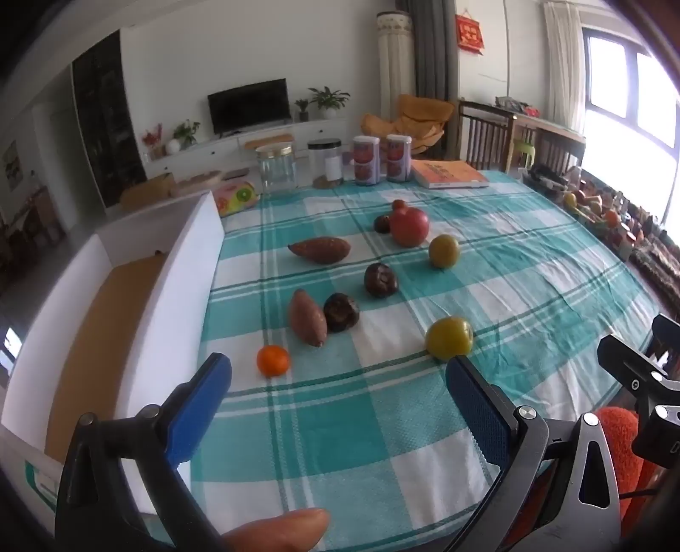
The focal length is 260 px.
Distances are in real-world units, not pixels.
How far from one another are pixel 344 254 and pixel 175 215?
31.9cm

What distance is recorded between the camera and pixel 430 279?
35.6cm

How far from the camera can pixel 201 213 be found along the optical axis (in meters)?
0.362

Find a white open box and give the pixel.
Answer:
[140, 306]

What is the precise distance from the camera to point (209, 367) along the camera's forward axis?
0.306 ft

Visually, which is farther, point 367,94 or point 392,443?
point 367,94

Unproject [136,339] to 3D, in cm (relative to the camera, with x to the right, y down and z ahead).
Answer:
(-17.2, 5.1, 17.4)

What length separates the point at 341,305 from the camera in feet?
0.976

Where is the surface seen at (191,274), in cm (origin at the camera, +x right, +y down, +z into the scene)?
(-18.6, -0.9, 30.1)

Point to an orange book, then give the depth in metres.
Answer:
(450,173), 0.622 metres

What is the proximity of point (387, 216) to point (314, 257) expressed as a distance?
0.159 metres

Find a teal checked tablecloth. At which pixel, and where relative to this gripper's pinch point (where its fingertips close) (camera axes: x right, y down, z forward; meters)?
(361,424), offset (0.023, 0.098, 0.085)

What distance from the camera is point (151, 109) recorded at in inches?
74.97

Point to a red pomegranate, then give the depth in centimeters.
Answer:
(409, 226), 38.6 centimeters

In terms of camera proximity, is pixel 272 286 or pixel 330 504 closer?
pixel 330 504

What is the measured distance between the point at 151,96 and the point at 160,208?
2954 mm

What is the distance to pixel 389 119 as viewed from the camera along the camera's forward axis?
7.966 ft

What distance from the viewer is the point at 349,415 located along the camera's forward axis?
0.224 m

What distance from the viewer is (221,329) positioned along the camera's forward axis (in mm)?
310

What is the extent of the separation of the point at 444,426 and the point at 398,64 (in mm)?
2996

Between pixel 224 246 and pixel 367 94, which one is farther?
pixel 367 94
